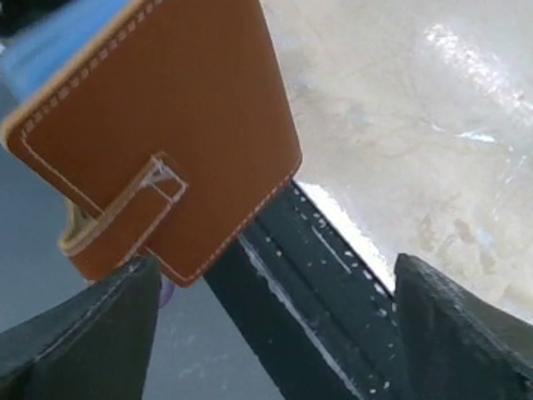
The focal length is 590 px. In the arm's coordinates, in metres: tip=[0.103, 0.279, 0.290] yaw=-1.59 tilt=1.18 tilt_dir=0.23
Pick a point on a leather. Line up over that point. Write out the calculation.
Leather: at (162, 132)
Going straight down, the gripper lands at: (493, 312)
Offset right in the image ≈ -0.022 m
Offset up in the image ≈ 0.034 m
Image right, in the arm's axes = (cos(yaw), sin(yaw)) = (cos(-1.59), sin(-1.59)) = (-0.019, -1.000)
Image up, in the arm's axes = (-sin(yaw), cos(yaw)) = (1.000, -0.019)
Move = offset right × image right + offset up × image up = -0.022 × (-0.019, -1.000) + 0.034 × (1.000, -0.019) = (0.034, 0.021) m
New position = tip + move = (0.103, 0.279) + (0.034, 0.021) = (0.137, 0.300) m
Distance to move = √(0.034² + 0.021²) = 0.040 m
Lined up already (within 0.02 m)? 0.040 ≥ 0.02, so no
